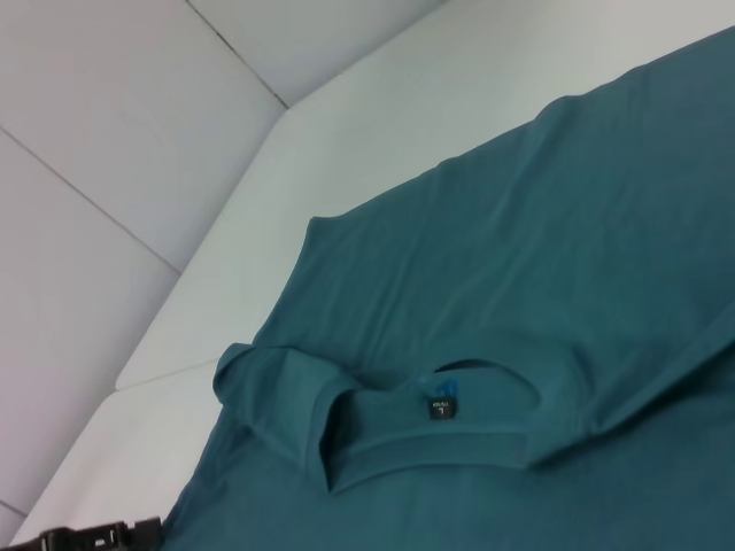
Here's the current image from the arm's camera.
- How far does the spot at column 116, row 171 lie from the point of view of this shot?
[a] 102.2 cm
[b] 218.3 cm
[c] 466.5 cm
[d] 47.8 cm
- a
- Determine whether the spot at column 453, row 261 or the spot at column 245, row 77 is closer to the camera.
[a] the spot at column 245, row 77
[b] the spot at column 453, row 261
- b
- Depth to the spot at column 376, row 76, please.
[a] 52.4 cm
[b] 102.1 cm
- b
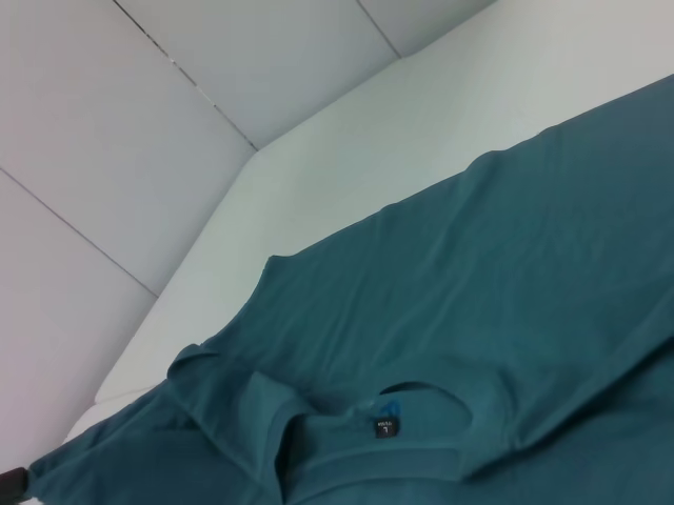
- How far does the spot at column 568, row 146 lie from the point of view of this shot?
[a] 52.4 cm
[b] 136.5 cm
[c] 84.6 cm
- a
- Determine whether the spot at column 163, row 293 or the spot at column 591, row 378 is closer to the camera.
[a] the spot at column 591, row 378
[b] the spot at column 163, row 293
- a
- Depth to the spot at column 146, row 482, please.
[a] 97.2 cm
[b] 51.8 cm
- b
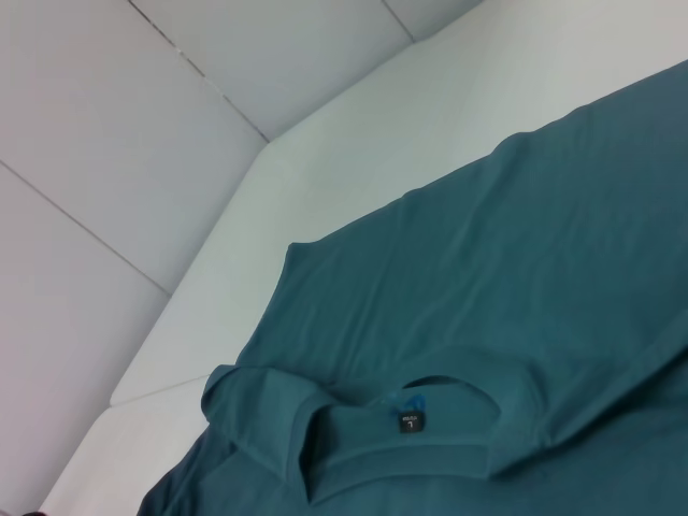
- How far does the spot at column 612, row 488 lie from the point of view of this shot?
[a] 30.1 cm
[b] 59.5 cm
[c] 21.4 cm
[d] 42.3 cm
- a
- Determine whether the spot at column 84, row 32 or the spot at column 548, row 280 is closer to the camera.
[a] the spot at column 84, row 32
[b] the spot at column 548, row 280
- b
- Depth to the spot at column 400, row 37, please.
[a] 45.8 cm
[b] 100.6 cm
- b
